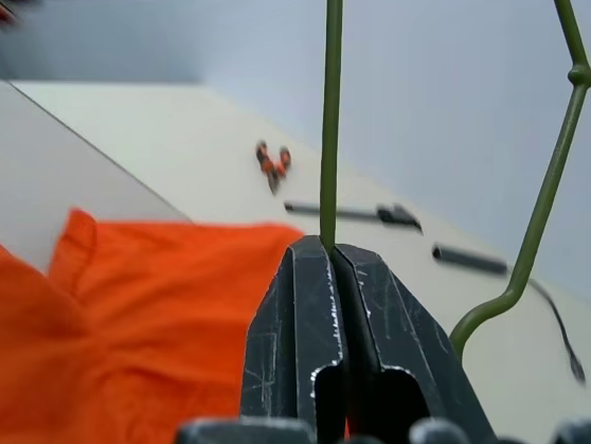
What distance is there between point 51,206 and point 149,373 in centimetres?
22.7

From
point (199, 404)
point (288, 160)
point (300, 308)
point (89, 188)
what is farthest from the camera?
point (288, 160)

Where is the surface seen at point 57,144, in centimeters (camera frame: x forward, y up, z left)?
(50.5, 9.3, 28.4)

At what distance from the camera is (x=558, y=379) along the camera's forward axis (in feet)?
1.333

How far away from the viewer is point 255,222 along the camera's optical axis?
0.494 meters

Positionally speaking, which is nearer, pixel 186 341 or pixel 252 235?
pixel 186 341

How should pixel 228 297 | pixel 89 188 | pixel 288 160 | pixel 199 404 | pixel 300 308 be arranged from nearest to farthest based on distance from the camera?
pixel 300 308, pixel 199 404, pixel 228 297, pixel 89 188, pixel 288 160

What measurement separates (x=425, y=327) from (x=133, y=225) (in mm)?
373

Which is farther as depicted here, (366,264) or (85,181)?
(85,181)

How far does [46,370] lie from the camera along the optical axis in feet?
0.777

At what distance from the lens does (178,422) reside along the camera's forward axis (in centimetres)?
23.7

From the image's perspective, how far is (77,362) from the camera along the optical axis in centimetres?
24.4

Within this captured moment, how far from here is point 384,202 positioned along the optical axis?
65.9 centimetres

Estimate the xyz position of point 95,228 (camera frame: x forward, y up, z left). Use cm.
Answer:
(37.1, -0.6, 17.5)

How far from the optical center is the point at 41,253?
13.18 inches

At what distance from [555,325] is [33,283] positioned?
536 millimetres

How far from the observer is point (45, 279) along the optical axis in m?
0.282

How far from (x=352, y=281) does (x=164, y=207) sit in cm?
41.5

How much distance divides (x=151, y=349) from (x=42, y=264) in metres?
0.128

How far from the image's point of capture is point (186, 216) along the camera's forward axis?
1.499ft

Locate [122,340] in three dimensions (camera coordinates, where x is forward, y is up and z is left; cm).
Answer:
(26.5, -7.5, 10.9)

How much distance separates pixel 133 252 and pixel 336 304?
0.320m
